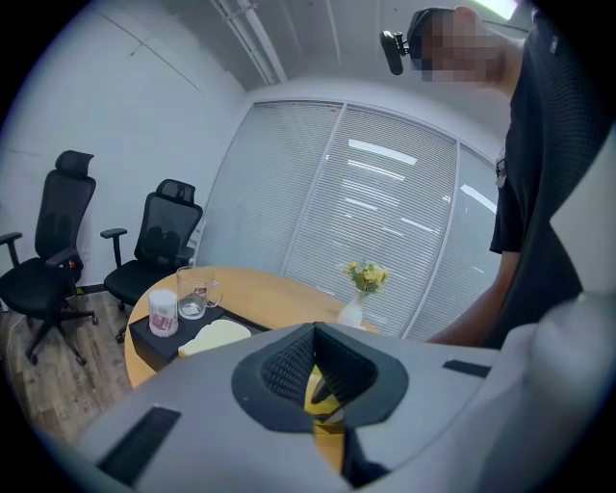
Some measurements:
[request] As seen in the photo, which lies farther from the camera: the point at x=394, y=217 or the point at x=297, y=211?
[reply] the point at x=297, y=211
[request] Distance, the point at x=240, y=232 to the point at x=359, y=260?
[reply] 105.5 cm
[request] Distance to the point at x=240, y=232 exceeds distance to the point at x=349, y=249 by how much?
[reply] 22.7 cm
